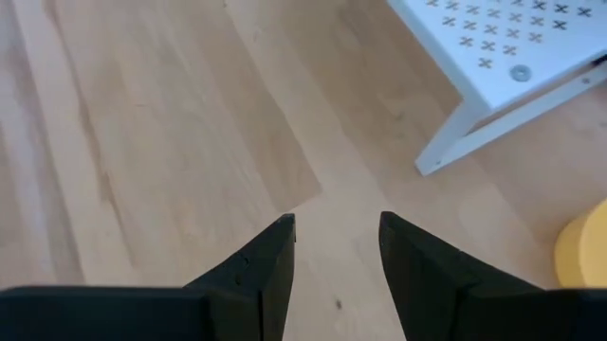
Operator: From the camera, how far is pixel (571, 143), in inches? A rough figure will do. Number only.
Robot: 11
Operator: Measure pixel (582, 74) to pixel (571, 143), straight line. Give it in inches. A rough figure will do. Number only.
Robot: 3
Operator: I want to know how far pixel (41, 140) is from the camera. Give it in inches. A rough figure will do. Number only.
Robot: 13
Operator: Distance of pixel (258, 226) from camera < 6 inches?
Robot: No.
Operator: Report the point-to-point distance between pixel (89, 145) and pixel (102, 193). Give it in inches. A rough figure will do. Number only.
Robot: 2
Operator: Estimate the distance that separates pixel (258, 226) and pixel (41, 140). Give it in inches. A rough figure will do. Number only.
Robot: 10
